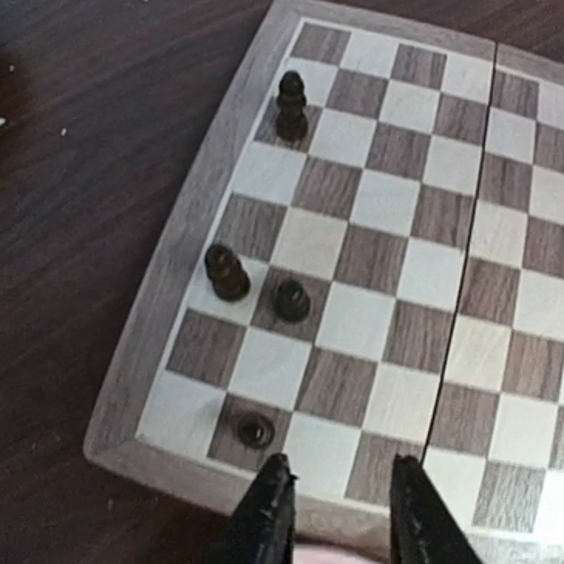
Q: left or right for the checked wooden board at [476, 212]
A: right
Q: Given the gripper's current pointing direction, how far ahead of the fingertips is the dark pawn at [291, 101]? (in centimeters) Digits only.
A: 17.5
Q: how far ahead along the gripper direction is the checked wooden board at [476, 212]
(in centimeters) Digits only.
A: 16.7
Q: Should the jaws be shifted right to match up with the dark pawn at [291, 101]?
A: no
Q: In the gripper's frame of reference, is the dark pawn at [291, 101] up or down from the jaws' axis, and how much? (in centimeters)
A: 3.3 up
